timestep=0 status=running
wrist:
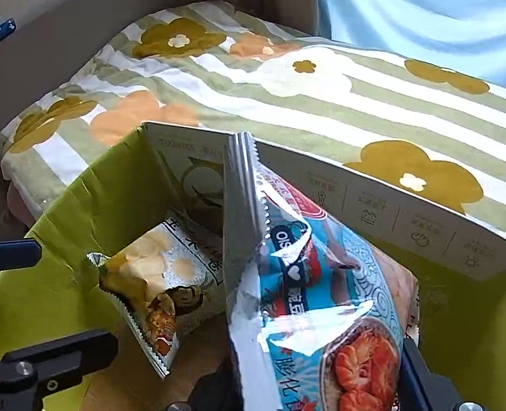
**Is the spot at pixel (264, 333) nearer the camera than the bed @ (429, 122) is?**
Yep

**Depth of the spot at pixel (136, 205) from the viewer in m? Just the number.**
0.282

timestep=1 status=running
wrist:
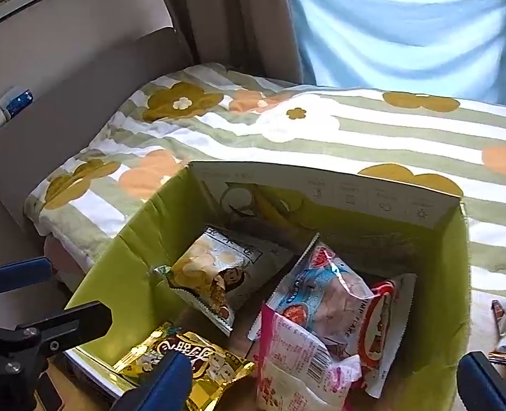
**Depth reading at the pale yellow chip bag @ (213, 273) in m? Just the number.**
0.318

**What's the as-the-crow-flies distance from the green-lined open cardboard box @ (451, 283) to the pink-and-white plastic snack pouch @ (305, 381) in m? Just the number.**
0.136

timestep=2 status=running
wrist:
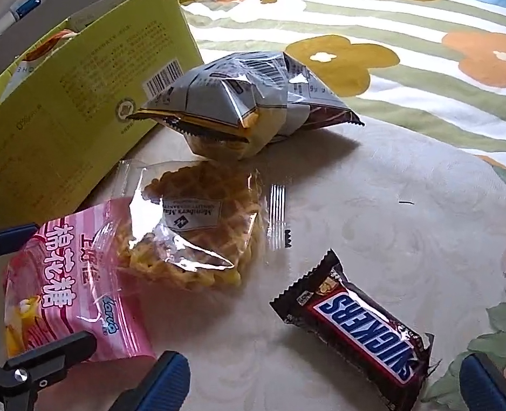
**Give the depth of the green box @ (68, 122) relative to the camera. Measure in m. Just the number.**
0.225

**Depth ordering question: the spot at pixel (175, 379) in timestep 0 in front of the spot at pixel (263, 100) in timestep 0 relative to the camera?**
Yep

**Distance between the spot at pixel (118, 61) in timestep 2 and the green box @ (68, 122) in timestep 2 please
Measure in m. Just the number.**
0.061

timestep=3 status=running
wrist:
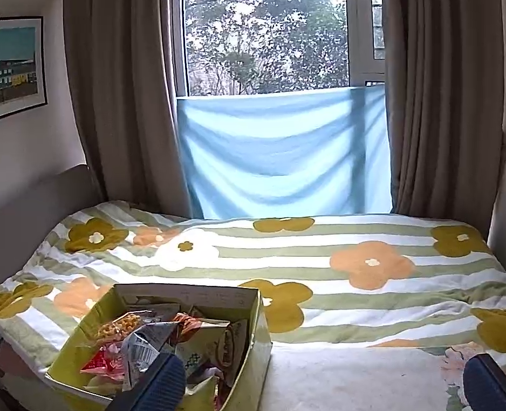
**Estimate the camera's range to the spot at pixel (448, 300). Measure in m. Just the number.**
0.828

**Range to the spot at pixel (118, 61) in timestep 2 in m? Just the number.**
0.237

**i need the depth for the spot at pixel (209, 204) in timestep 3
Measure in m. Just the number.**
1.880

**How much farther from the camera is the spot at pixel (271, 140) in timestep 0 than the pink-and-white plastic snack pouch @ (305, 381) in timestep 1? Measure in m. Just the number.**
0.489

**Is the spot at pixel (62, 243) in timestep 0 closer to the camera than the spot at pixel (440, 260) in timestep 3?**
Yep

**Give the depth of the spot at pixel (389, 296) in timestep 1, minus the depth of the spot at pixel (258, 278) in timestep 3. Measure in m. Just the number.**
-0.840

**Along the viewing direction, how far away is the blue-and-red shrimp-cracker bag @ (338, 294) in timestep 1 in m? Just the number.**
0.256

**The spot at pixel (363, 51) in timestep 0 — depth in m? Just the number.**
0.950

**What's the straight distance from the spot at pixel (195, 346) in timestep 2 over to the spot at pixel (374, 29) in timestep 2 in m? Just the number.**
0.809

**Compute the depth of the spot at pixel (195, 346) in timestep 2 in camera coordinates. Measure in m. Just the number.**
0.164

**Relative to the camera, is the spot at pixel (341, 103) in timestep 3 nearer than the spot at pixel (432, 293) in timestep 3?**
Nope

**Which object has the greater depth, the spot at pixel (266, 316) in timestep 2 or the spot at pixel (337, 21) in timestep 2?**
spot at pixel (337, 21) in timestep 2

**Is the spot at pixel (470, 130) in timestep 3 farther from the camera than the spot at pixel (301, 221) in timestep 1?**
Yep

